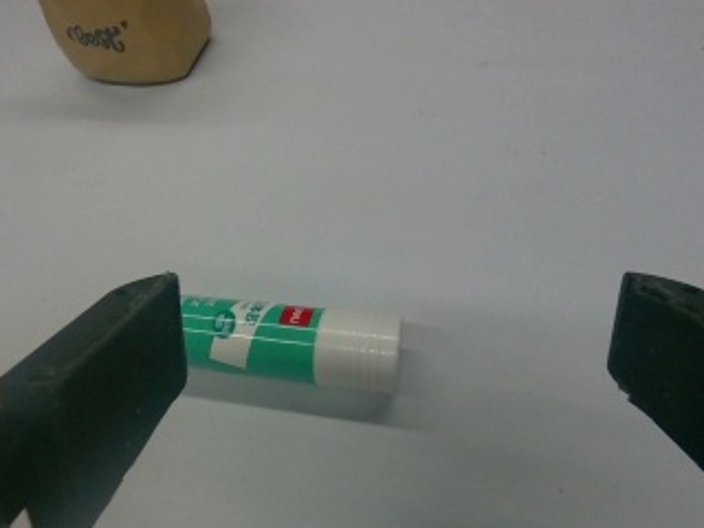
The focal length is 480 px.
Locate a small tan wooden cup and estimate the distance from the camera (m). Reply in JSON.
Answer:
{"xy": [126, 38], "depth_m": 0.246}

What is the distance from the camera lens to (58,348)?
0.211 feet

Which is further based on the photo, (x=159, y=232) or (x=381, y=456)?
(x=159, y=232)

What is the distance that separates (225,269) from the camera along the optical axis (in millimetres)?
198

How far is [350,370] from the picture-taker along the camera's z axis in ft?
0.487

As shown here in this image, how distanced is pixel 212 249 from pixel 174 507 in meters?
0.100

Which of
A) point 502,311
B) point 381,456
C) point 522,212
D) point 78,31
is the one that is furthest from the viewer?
point 78,31

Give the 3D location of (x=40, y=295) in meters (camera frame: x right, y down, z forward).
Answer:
(-0.131, 0.013, 0.200)

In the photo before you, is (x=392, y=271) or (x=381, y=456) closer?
(x=381, y=456)

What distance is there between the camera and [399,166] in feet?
0.728

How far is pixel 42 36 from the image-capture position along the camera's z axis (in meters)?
0.323

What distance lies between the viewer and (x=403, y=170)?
0.220m

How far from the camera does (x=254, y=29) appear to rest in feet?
0.989

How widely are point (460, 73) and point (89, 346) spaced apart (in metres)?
0.242

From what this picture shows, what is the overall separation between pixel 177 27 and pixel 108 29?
0.035m

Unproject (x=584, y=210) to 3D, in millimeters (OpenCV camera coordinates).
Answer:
(96, -22, 198)

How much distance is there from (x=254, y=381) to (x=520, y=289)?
10.4cm

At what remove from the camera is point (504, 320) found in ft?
0.570
